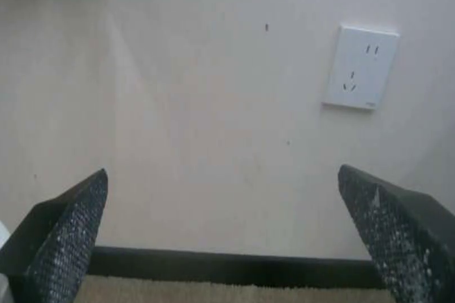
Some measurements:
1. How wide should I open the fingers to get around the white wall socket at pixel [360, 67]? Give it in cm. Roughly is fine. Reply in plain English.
The estimated width of the white wall socket at pixel [360, 67] is 9 centimetres.
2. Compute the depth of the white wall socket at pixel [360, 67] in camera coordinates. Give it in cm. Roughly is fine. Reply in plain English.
The camera sees the white wall socket at pixel [360, 67] at a depth of 41 centimetres.
